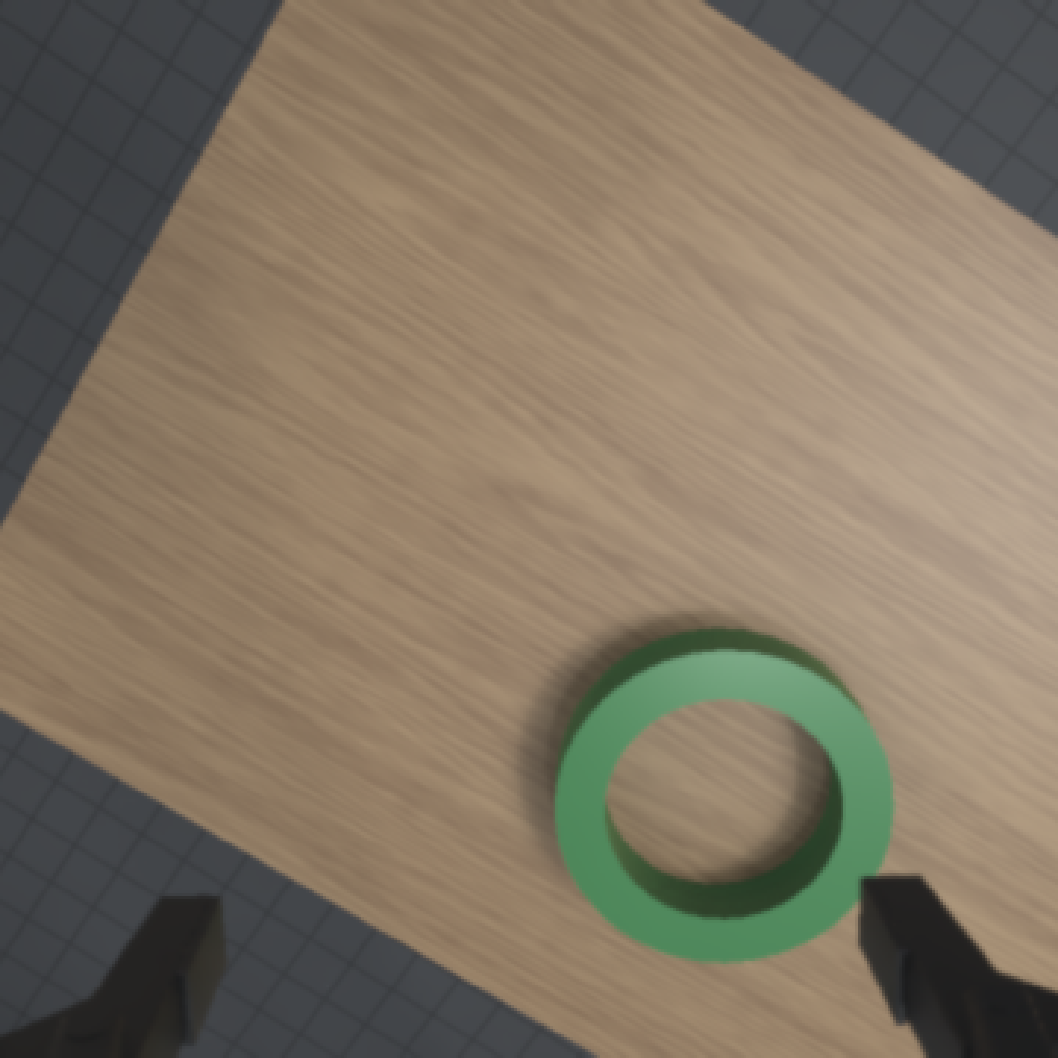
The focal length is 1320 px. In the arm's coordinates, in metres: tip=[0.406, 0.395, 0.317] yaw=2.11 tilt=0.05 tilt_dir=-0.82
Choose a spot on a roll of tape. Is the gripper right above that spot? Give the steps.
Roll of tape: pixel (745, 903)
Going straight down, the gripper lands at: (568, 501)
Gap right in the picture ≈ 0.056 m
Gap up in the picture ≈ -0.134 m
Picture right, in the arm's axes = (cos(yaw), sin(yaw)) = (cos(2.11), sin(2.11)) = (-0.513, 0.858)
Picture up, in the arm's axes = (-sin(yaw), cos(yaw)) = (-0.858, -0.513)
Move = gap right × picture right + gap up × picture up = 0.056 × (-0.513, 0.858) + (-0.134) × (-0.858, -0.513) = (0.086, 0.117) m
Target = tip + move = (0.406, 0.395) + (0.086, 0.117) = (0.492, 0.512) m
Distance to move = √(0.086² + 0.117²) = 0.145 m
Lined up (within 0.02 m)? 0.145 ≥ 0.02, so no
